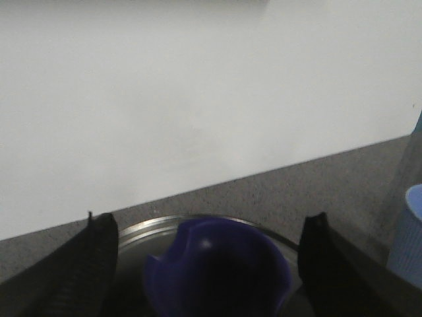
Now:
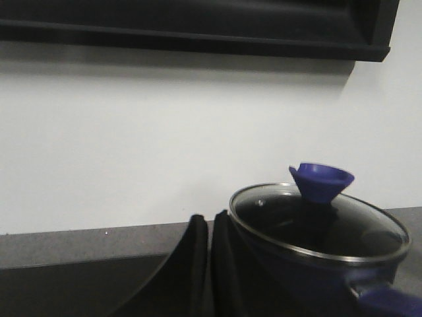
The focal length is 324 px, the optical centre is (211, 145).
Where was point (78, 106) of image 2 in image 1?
out of view
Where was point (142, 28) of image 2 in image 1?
out of view
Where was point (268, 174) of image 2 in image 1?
[169, 137]
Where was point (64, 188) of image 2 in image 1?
out of view
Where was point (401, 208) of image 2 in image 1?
[334, 152]
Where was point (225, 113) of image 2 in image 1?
[80, 51]
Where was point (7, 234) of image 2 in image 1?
out of view
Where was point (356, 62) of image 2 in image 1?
out of view
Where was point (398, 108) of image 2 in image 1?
[342, 30]
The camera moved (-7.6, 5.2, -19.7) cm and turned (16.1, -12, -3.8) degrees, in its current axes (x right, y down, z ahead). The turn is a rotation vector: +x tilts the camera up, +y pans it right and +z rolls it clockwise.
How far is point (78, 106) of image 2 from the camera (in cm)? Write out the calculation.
Same point in image 1: out of view, so can't triangulate
Depth by eye ≈ 49.0 cm
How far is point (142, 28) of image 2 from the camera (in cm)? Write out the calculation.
Same point in image 1: out of view, so can't triangulate
Depth by eye ≈ 42.6 cm
